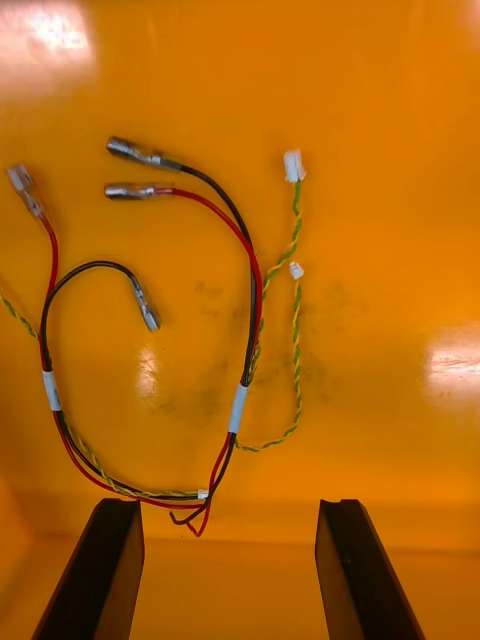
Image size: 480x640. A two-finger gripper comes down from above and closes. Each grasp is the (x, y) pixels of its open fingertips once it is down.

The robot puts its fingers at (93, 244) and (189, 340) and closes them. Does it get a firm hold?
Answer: No

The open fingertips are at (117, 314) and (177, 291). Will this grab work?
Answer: Yes

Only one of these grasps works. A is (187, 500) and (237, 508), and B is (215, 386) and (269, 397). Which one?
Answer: B

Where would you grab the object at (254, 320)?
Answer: [[203, 417], [263, 428]]

